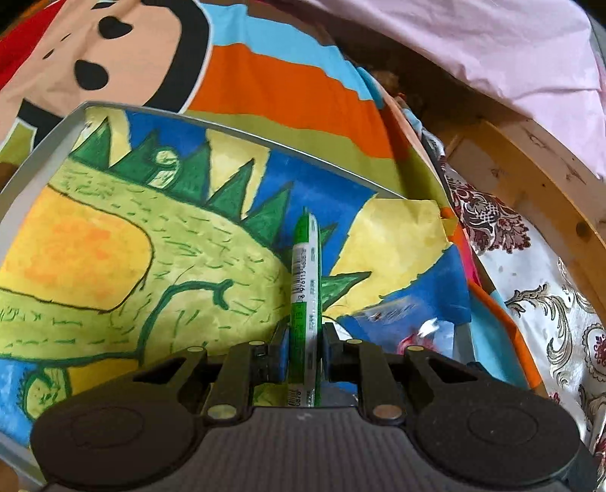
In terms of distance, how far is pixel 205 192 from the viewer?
19.4 cm

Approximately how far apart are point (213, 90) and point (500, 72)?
0.457 m

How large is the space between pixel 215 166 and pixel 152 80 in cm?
11.9

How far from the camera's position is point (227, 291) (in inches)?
6.63

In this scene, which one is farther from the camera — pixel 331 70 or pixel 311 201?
pixel 331 70

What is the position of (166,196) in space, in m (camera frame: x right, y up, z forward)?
(-0.099, 0.047, 0.180)

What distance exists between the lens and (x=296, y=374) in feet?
0.431

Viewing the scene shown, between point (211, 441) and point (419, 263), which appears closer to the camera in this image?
point (211, 441)

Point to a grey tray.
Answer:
(227, 127)

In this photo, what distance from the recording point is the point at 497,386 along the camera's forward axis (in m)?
0.059

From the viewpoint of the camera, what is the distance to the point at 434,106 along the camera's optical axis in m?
0.503

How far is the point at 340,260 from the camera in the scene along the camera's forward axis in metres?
0.218

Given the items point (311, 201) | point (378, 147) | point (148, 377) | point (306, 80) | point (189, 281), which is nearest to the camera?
point (148, 377)

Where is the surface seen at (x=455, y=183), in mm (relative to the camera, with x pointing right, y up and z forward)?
(224, 119, 365)

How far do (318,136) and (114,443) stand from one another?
0.268m

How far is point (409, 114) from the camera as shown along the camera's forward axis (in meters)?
0.366

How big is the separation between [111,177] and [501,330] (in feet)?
1.124

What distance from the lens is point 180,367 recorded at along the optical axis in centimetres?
7.8
